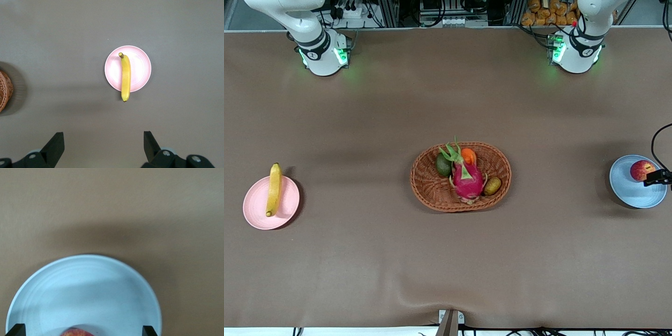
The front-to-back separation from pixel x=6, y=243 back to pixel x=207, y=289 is 5.7 centimeters.
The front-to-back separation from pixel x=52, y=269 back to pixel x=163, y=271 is 4.3 centimeters.
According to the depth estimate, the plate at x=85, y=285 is 26.4 centimeters from the camera.
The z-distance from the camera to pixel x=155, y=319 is 26.6 centimeters.
